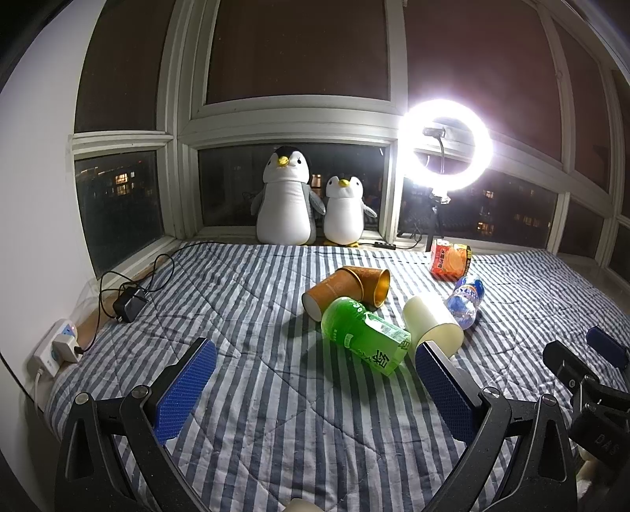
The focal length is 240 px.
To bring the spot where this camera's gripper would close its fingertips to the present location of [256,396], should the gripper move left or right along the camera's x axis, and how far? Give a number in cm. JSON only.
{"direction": "left", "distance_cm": 7.2}

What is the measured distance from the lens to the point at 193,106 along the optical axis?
600mm

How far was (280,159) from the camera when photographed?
603mm

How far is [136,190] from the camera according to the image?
1.882 feet

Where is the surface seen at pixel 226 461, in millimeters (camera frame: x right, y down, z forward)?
(-92, 198, 177)

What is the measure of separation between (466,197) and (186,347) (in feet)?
3.068

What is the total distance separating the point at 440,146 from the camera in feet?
1.976

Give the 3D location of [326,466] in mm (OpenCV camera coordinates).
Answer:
(10, 197, 182)

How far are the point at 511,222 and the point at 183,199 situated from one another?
128.8 cm

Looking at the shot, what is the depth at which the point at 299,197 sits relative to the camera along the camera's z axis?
658mm

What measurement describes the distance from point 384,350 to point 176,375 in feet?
0.817

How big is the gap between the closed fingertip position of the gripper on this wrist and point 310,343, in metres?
0.234

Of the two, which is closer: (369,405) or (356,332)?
(369,405)

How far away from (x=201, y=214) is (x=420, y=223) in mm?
778

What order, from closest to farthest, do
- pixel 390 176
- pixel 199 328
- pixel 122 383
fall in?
pixel 122 383
pixel 199 328
pixel 390 176

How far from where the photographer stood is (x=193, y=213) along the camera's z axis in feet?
2.585

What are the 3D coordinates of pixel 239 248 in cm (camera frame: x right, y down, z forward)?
(-21.4, -5.5, 65.8)

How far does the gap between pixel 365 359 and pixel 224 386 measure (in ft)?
0.614

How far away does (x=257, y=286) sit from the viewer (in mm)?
496

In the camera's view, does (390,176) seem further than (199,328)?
Yes

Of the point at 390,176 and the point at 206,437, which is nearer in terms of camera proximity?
the point at 206,437

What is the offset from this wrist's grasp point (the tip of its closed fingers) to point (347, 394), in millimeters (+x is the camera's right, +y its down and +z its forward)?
(38, 119, 135)

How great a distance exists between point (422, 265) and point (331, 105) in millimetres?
530

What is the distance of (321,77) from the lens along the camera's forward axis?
57.6 cm

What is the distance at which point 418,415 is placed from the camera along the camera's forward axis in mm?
229

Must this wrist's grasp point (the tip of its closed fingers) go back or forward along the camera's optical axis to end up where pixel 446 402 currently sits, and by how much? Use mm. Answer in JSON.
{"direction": "back", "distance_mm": 55}

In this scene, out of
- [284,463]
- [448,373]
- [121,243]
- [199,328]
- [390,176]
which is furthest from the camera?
[390,176]
